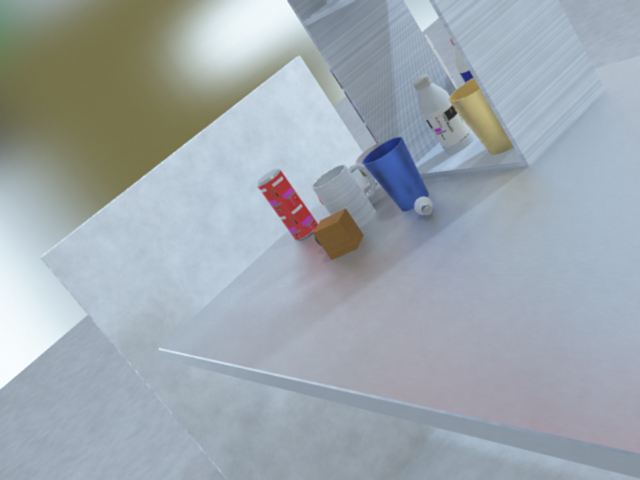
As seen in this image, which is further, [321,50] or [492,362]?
[321,50]

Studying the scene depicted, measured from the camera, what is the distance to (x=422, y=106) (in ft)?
4.346

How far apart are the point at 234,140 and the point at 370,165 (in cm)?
63.0

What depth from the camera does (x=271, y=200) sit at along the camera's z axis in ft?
4.726

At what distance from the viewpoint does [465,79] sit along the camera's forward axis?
1.433 metres

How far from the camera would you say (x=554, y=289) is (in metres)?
0.824

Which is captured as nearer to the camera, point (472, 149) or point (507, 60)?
point (507, 60)

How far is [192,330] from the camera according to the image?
4.606ft

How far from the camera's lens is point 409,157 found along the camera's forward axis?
49.19 inches

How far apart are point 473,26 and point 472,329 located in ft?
1.499

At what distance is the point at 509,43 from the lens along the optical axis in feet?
3.662

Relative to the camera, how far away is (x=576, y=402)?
2.161ft

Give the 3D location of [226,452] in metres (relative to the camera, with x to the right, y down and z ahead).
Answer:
(-0.208, 0.473, 1.756)

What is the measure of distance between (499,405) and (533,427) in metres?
0.055

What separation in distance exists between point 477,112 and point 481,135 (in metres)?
0.043

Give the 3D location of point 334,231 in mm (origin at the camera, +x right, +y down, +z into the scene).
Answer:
(23, -14, 1258)

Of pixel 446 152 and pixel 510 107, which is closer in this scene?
pixel 510 107
